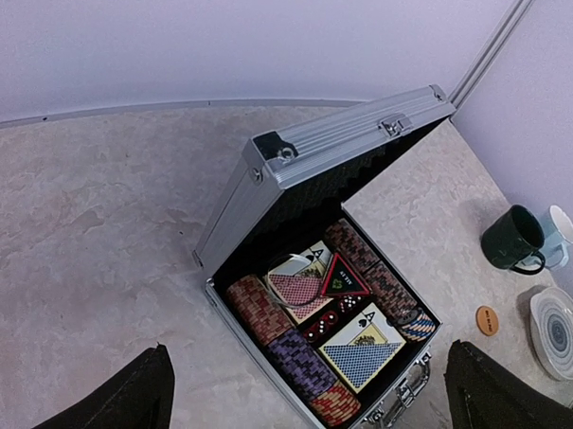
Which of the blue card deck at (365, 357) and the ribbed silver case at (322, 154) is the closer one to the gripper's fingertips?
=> The ribbed silver case.
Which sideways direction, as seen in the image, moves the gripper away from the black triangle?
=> Left.
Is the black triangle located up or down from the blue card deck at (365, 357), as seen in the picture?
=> Up.
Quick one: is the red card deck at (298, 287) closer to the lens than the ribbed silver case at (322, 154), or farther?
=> Farther.
